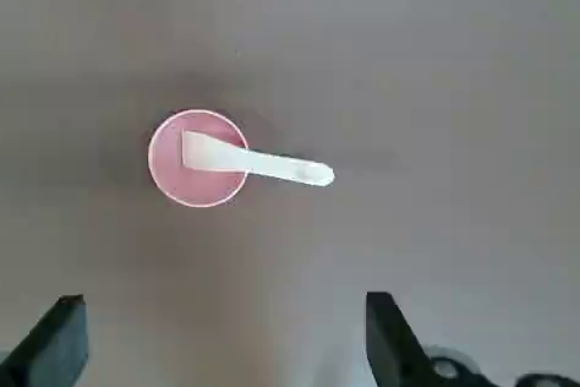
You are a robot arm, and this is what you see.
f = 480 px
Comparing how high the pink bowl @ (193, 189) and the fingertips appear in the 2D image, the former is higher.
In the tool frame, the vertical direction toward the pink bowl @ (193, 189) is down.
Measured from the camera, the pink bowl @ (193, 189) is 589 millimeters away.
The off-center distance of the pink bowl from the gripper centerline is 70 millimeters left.
